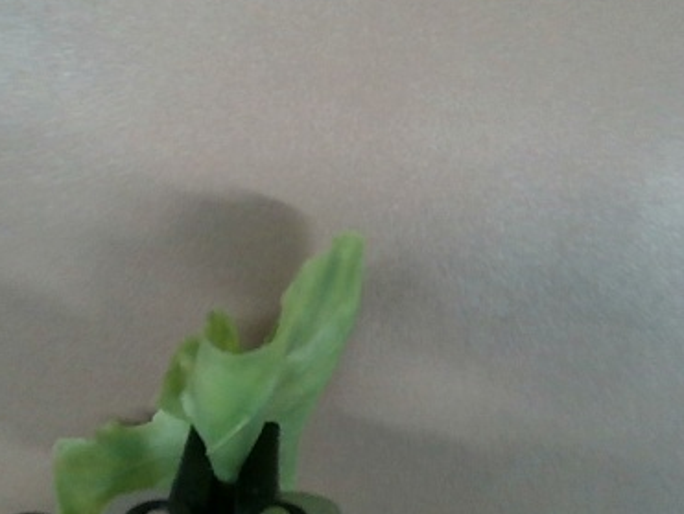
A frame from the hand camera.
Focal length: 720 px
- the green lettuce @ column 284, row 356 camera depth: 158mm
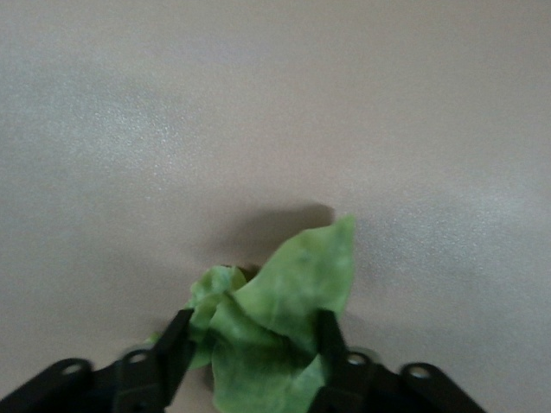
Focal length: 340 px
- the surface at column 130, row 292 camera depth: 157mm
